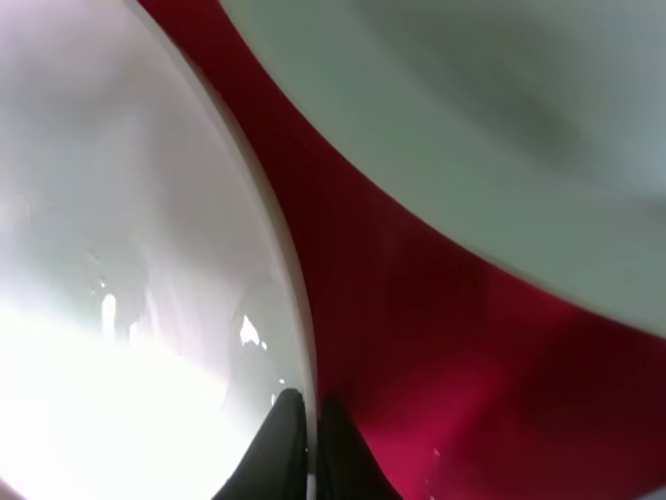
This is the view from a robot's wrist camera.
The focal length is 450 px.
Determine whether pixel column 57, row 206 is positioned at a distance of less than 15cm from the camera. yep
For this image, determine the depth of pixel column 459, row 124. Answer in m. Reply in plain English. From where the picture was taken, pixel column 459, row 124 is about 0.07m away.
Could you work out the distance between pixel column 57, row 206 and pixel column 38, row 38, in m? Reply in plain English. Pixel column 57, row 206 and pixel column 38, row 38 are 0.04m apart.
